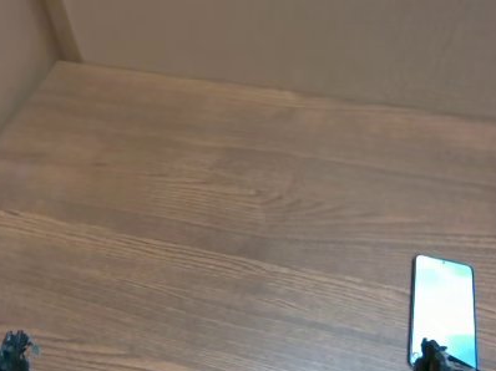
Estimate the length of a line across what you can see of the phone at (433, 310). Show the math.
Actual size ≈ 7.8 cm
Opposite edges: (412, 309), (474, 313)
Apparent size = √((474 − 412)² + (313 − 309)²) = 62 px
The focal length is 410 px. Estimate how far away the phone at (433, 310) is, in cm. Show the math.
Distance from the camera = focal length × actual size ÷ apparent size = 410 × 7.8 ÷ 62 = 51.6 cm
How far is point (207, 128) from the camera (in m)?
0.71
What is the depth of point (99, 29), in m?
0.76
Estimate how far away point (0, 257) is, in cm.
57.3
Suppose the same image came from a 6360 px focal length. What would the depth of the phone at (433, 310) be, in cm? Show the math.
Distance from the camera = focal length × actual size ÷ apparent size = 6360 × 7.8 ÷ 62 = 800.1 cm
